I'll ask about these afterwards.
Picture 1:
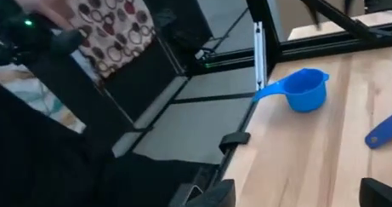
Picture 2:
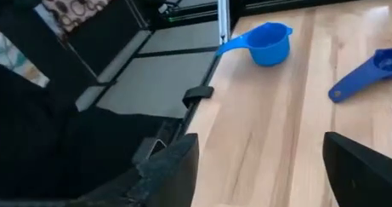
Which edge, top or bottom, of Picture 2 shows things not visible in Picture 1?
Bottom
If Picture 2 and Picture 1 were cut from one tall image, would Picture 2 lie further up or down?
Down
